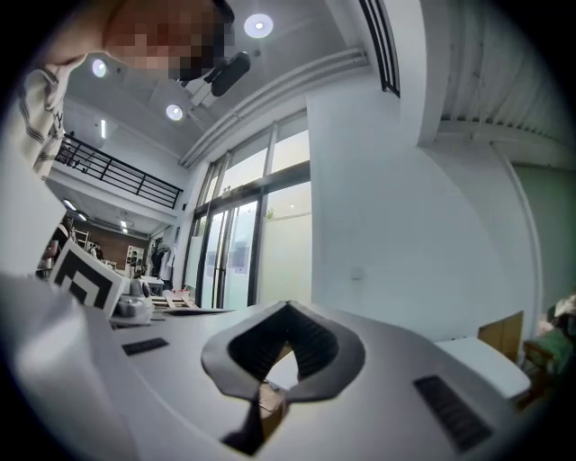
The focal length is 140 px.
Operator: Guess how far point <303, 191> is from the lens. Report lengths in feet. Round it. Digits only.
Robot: 6
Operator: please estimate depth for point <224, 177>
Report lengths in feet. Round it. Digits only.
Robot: 10
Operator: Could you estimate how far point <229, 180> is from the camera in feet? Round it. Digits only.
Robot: 9
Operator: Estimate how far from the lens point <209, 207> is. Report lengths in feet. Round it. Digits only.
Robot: 9
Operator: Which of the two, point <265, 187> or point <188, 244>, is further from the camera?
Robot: point <188, 244>
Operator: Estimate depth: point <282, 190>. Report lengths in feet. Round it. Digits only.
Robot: 7
